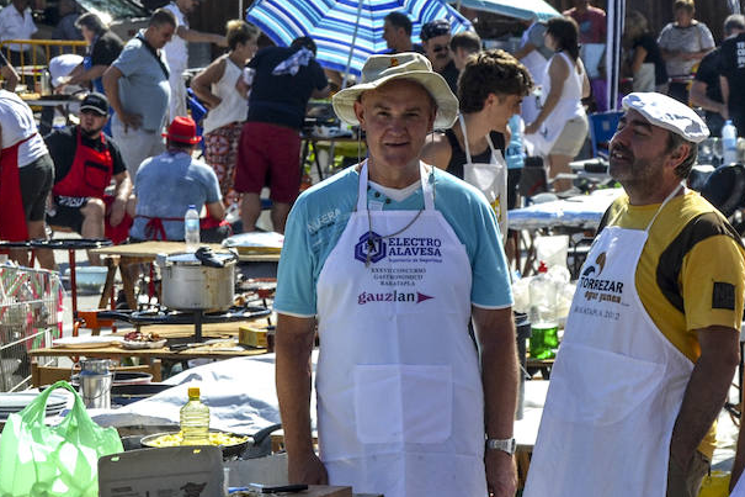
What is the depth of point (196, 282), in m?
15.99
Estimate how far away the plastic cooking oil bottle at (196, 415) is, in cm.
1193.4
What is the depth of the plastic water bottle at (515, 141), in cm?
2785.9
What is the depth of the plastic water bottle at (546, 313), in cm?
1597.5
